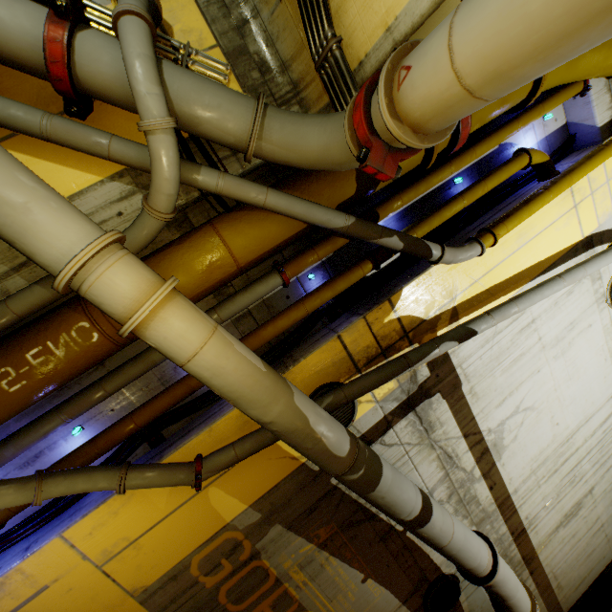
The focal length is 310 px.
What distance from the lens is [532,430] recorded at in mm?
5965

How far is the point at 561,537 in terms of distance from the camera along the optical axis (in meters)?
6.81

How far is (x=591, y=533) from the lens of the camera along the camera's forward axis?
23.6ft

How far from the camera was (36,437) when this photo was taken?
11.0 ft

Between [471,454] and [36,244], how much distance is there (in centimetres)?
669

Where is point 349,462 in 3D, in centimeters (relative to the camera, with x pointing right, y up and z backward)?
(45, -163, -318)

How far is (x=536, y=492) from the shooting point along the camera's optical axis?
629cm

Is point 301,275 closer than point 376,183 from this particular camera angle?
No

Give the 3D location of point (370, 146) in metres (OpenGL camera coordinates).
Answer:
(0.49, 1.20, -2.31)

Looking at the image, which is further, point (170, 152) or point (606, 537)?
point (606, 537)

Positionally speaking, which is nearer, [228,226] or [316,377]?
[228,226]

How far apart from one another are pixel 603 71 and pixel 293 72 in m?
5.14

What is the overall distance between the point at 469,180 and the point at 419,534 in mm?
5321

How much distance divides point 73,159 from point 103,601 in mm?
5162

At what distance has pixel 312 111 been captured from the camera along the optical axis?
3.62 meters

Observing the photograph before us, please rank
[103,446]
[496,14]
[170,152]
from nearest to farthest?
[496,14], [170,152], [103,446]

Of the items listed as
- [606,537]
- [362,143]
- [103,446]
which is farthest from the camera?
[606,537]

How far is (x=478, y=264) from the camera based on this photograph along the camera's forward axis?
195 inches

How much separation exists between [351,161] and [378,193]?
6.90ft

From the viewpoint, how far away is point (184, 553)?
4.02m

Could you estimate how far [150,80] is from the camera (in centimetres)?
241

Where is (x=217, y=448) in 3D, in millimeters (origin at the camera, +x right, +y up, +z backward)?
(-1148, -1856, -3973)

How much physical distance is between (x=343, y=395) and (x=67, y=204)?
134 inches
